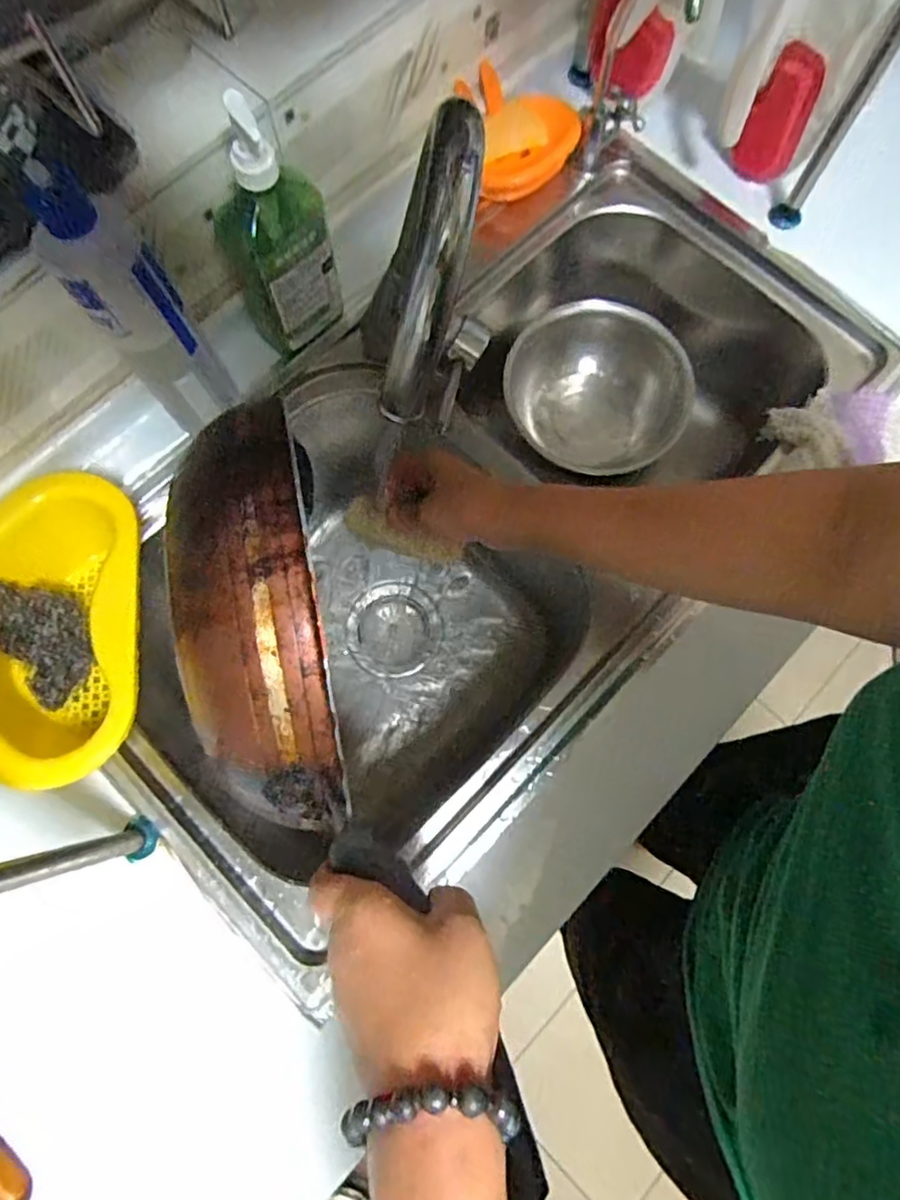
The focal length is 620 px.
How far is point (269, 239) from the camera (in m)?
0.463
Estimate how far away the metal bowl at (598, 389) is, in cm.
73.9
